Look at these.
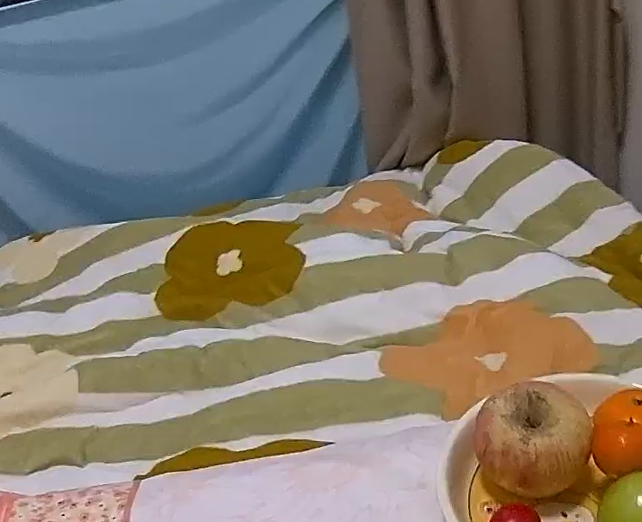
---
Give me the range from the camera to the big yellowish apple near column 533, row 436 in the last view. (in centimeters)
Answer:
That's 34.1 centimeters.
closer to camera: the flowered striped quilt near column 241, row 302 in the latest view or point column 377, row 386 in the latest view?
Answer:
Point column 377, row 386 in the latest view.
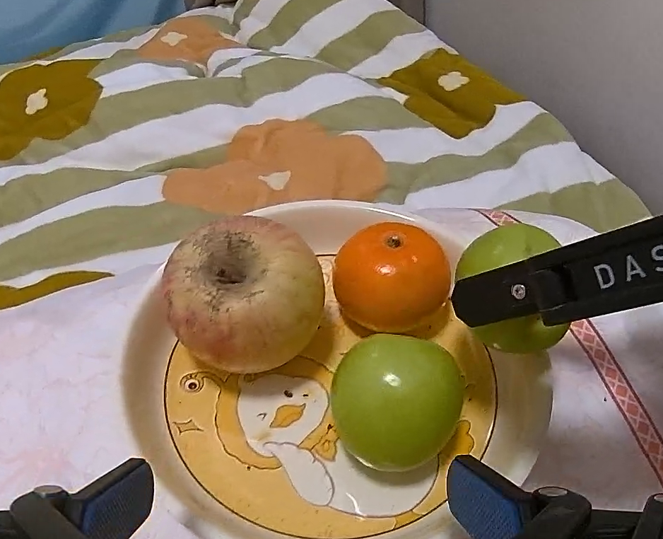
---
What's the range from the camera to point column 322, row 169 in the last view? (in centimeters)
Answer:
About 66.5 centimeters.
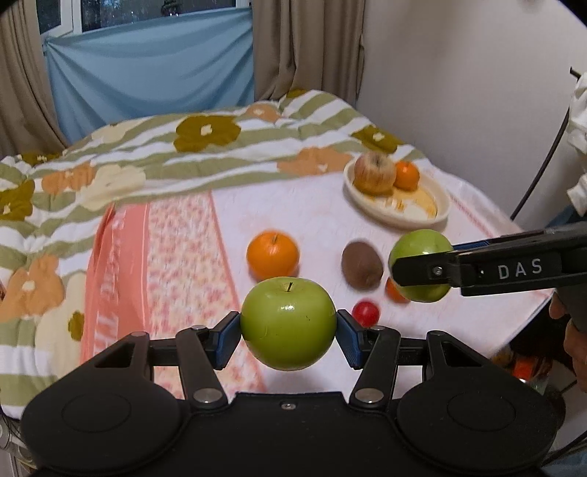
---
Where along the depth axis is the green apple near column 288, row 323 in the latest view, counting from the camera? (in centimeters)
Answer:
The depth is 12.6 centimeters.
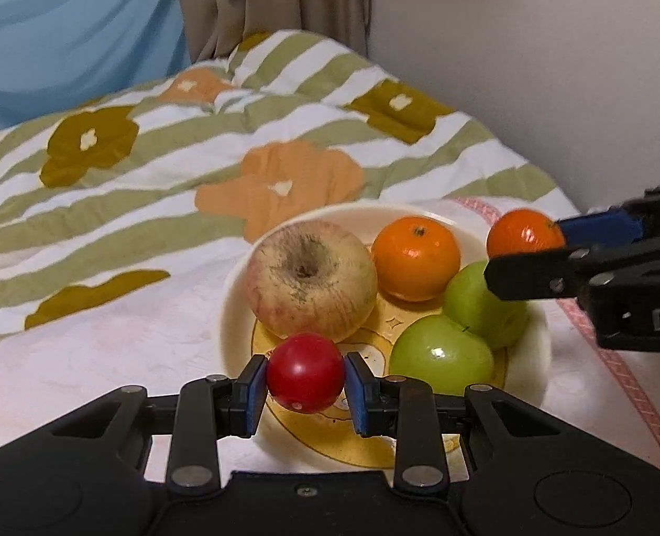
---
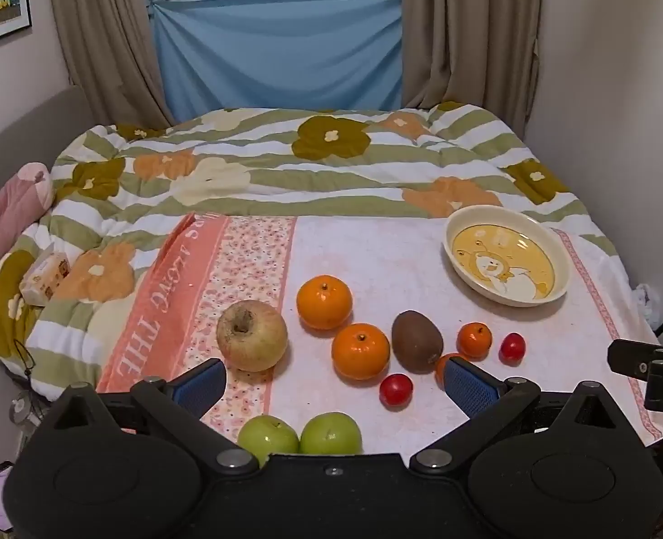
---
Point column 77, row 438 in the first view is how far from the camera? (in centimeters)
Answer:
Looks like 80.3 centimeters.
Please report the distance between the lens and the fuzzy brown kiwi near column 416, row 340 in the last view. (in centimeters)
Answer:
The camera is 32.7 centimeters from the fuzzy brown kiwi near column 416, row 340 in the last view.
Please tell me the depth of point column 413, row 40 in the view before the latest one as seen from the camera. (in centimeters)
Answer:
Somewhere near 106.5 centimeters.
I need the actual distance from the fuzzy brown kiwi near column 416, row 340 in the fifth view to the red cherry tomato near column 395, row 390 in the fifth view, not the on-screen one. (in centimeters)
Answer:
Close to 5.6 centimeters.
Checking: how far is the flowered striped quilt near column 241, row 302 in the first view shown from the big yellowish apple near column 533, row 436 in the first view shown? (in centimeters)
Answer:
Approximately 68.7 centimeters.
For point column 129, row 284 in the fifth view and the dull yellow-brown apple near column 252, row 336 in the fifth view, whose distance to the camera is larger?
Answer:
It's point column 129, row 284 in the fifth view.
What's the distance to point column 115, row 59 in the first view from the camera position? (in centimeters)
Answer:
The depth is 144.6 centimeters.
